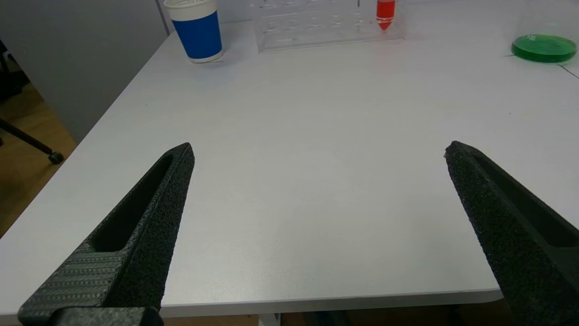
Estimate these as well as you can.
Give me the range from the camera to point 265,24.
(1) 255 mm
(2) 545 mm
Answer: (2)
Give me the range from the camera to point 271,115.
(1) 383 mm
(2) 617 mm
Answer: (1)
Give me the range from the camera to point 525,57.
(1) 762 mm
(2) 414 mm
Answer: (2)
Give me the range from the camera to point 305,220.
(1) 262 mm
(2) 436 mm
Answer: (1)
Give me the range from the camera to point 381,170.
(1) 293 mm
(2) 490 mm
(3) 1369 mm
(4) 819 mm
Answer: (1)
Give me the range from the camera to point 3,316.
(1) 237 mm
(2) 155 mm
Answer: (1)
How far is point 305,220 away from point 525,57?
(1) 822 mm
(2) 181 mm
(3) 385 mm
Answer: (3)
